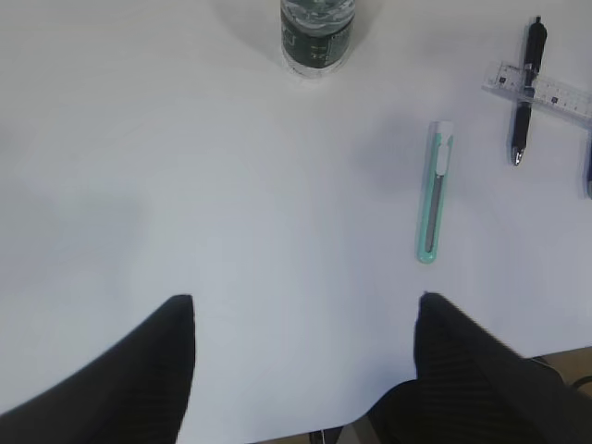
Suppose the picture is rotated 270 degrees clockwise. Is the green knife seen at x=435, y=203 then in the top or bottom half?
top
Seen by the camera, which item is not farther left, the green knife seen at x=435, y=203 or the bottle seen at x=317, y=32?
the green knife
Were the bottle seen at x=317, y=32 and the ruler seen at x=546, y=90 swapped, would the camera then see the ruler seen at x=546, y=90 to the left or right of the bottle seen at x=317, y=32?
left
